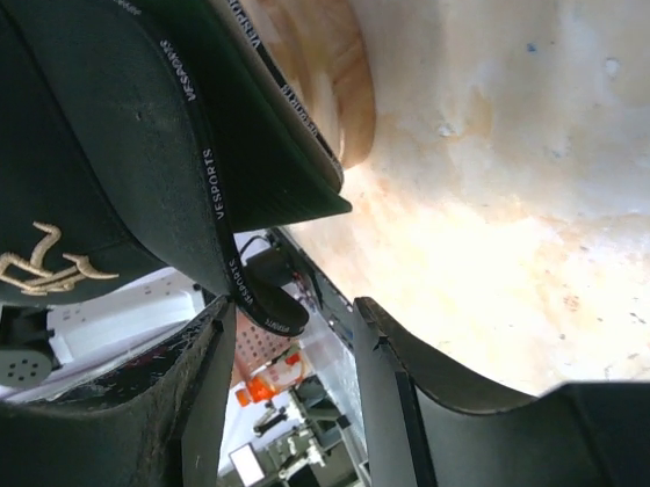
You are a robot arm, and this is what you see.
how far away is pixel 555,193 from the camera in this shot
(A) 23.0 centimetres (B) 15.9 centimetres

B

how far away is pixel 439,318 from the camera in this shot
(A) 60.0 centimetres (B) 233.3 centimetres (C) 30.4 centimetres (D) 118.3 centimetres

C

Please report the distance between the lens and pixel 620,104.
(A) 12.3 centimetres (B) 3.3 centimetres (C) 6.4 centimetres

A

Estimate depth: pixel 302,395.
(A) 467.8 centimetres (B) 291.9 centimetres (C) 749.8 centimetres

B

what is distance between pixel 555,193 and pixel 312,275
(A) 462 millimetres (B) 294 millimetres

A

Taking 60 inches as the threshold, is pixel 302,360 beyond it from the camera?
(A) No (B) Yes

A

